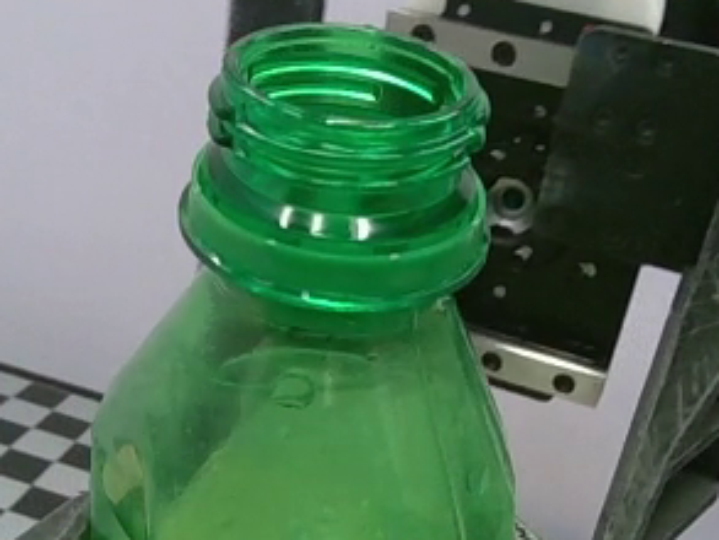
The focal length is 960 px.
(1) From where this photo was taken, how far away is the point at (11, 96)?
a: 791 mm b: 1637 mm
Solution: a
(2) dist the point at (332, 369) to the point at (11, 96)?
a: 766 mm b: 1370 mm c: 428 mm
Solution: a
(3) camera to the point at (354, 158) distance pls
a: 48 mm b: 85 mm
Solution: b
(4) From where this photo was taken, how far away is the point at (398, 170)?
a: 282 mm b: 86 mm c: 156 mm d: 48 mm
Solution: b
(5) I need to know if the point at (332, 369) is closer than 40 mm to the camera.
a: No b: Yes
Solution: a
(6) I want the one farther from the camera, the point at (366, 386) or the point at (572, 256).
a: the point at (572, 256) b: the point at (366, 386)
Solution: a
